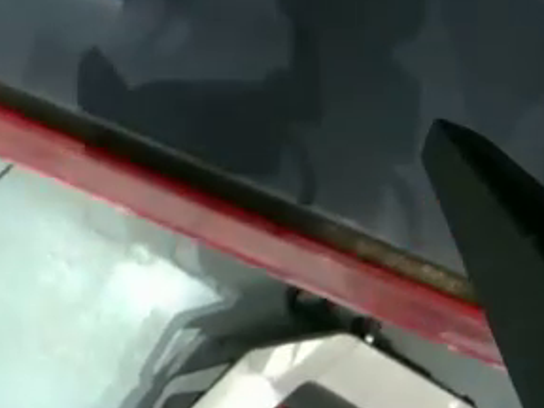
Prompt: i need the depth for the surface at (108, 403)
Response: 43.2 in

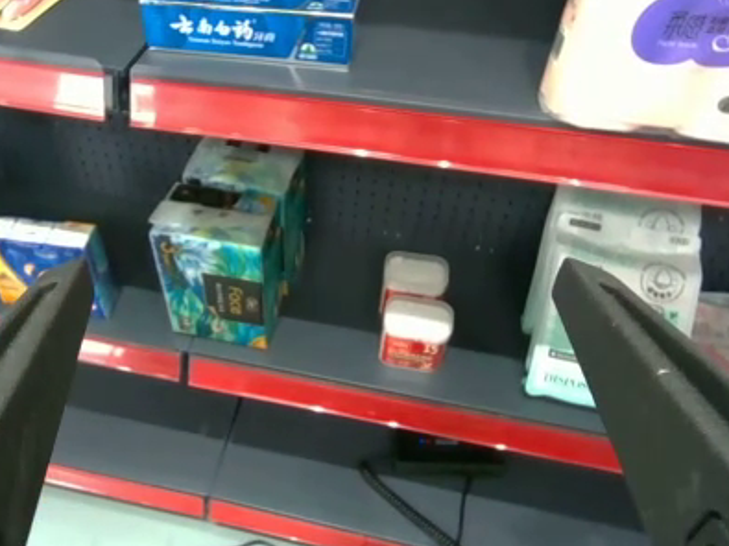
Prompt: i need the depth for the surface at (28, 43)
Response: 19.6 in

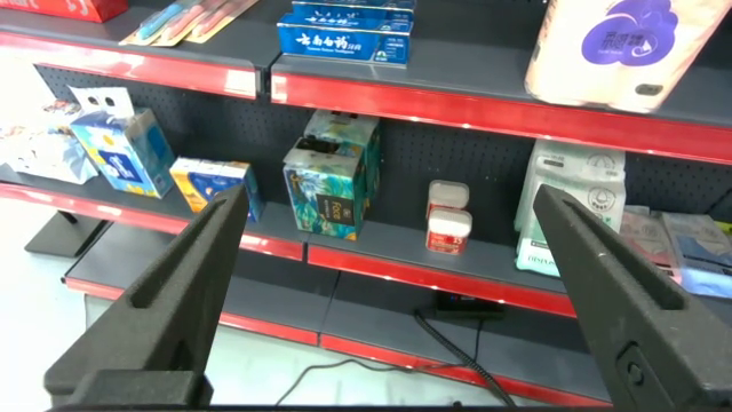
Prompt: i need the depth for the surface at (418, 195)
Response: 34.6 in

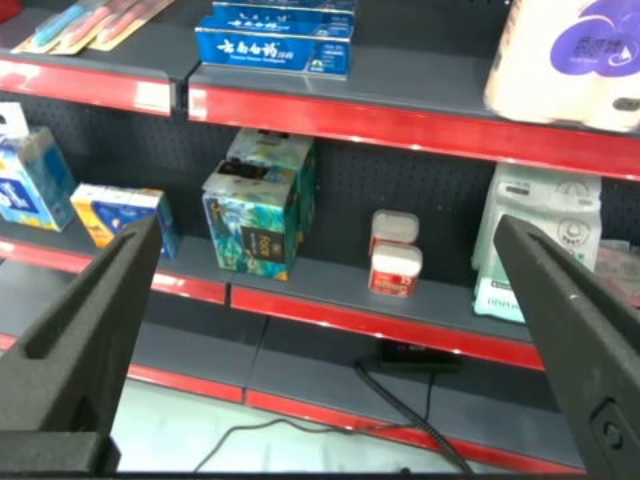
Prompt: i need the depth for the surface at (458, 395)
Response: 41.5 in

